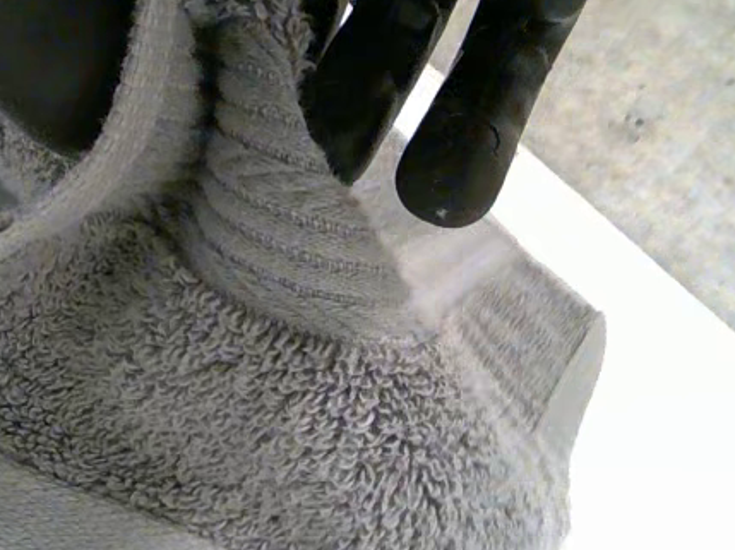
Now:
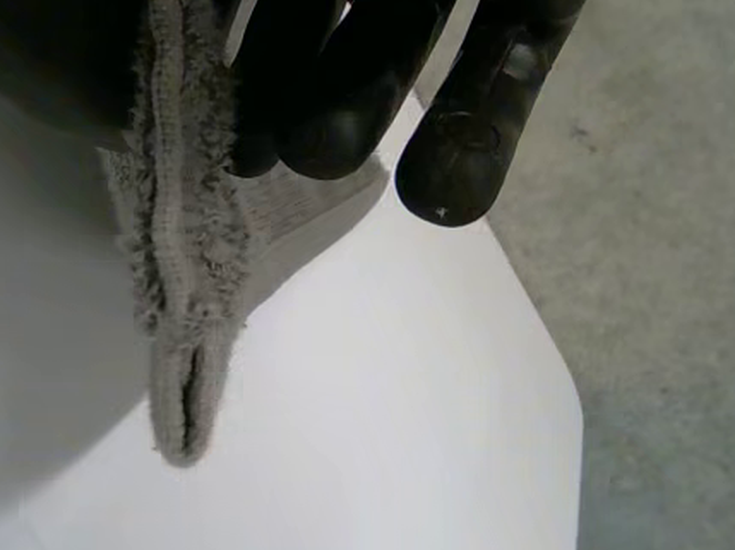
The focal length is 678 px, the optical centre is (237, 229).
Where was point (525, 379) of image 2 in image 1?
out of view
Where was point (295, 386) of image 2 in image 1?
out of view
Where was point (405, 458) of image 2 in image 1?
out of view
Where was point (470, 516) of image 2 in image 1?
out of view
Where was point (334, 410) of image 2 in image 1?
out of view
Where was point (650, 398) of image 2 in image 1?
out of view
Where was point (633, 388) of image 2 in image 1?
out of view
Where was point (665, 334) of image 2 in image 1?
out of view
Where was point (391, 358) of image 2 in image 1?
out of view
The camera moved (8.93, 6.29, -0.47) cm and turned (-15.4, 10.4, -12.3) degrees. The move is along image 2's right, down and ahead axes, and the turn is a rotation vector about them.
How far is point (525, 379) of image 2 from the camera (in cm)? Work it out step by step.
In image 1: out of view, so can't triangulate
Depth ≈ 54.5 cm
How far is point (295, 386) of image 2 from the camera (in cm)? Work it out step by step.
In image 1: out of view, so can't triangulate
Depth ≈ 30.0 cm
